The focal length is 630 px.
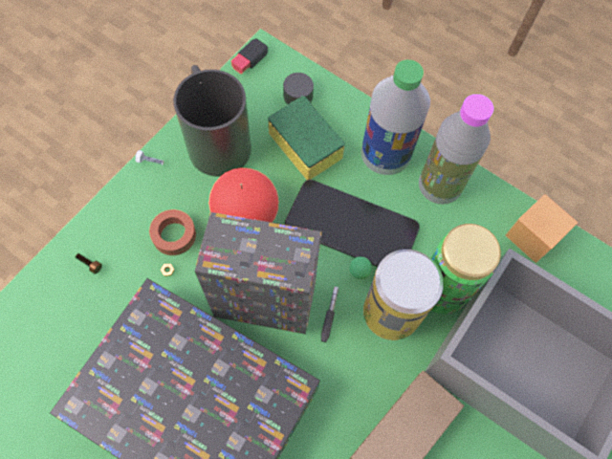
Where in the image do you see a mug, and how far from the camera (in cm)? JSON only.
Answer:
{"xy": [213, 108], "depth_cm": 78.3}

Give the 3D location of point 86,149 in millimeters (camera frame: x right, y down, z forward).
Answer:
(-561, -204, 1602)

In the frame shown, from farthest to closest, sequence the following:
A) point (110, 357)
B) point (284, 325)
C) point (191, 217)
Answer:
point (191, 217)
point (284, 325)
point (110, 357)

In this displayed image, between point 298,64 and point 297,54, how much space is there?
0.016 metres

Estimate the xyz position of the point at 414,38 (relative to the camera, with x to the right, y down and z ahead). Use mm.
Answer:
(305, -537, 1764)

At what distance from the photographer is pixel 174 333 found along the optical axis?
648mm

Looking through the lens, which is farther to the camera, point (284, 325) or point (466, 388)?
point (284, 325)

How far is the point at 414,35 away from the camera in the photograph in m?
1.768

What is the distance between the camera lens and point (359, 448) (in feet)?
2.082

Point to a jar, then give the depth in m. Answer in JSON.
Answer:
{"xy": [464, 265], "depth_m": 0.602}

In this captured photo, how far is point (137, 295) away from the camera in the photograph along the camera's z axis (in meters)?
0.663

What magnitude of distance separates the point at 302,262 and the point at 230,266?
0.214 ft

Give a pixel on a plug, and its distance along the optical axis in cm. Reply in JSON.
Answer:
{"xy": [329, 316], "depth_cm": 70.8}

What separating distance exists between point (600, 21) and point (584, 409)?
4.849ft

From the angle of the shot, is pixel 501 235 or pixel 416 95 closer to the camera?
pixel 416 95

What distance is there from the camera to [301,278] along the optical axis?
0.566m

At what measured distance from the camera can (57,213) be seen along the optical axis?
1531mm

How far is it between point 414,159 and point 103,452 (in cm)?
49.9

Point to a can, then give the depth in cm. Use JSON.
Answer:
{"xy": [402, 294], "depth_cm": 60.4}

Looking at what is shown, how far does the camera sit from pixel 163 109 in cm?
165.4

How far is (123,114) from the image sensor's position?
1.646 m
